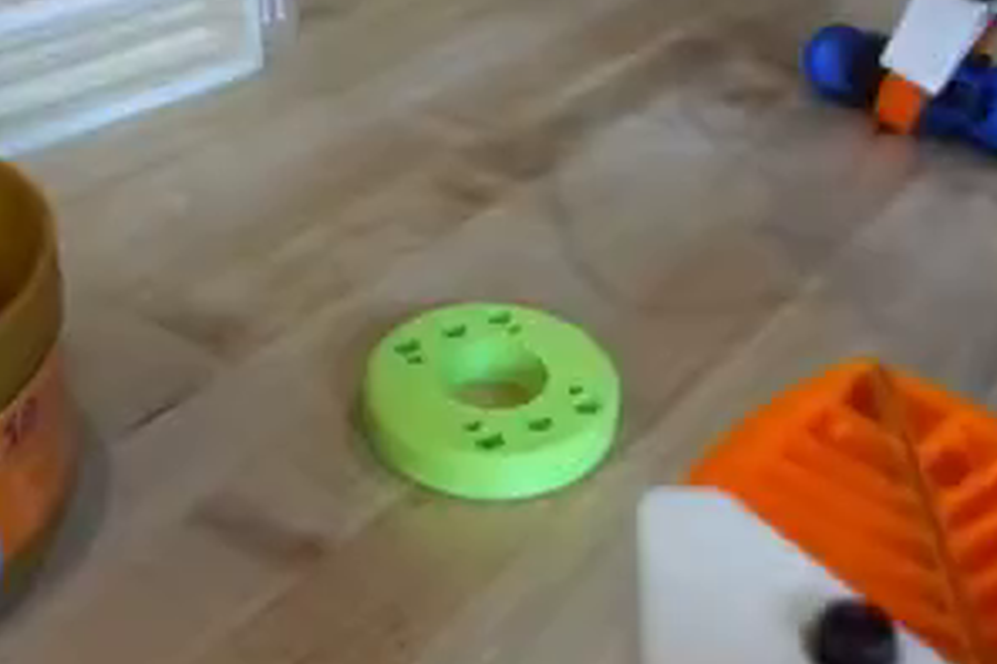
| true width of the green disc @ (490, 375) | 8.5 centimetres. |
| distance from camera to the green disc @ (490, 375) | 43.5 centimetres. |
